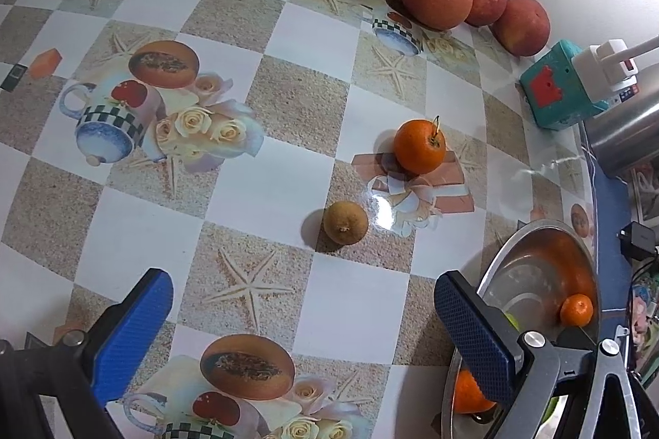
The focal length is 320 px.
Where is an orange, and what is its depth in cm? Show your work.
Location: (419, 147)
Edge pixels: (410, 120), (428, 172)
Size in pixels = sqrt((428 - 410)^2 + (172 - 120)^2) = 55 px
Real size ≈ 3.5 cm
Distance = focal length * real size / size in pixels = 320 * 3.5 / 55 = 20.4 cm
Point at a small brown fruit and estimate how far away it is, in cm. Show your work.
Location: (345, 221)
Edge pixels: (323, 226), (367, 219)
Size in pixels = sqrt((367 - 323)^2 + (226 - 219)^2) = 45 px
Real size ≈ 2.5 cm
Distance = focal length * real size / size in pixels = 320 * 2.5 / 45 = 17.8 cm
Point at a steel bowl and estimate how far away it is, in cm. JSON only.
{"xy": [545, 262], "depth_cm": 21.6}
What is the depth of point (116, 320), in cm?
7.3
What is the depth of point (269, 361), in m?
0.154
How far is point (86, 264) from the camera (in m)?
0.144
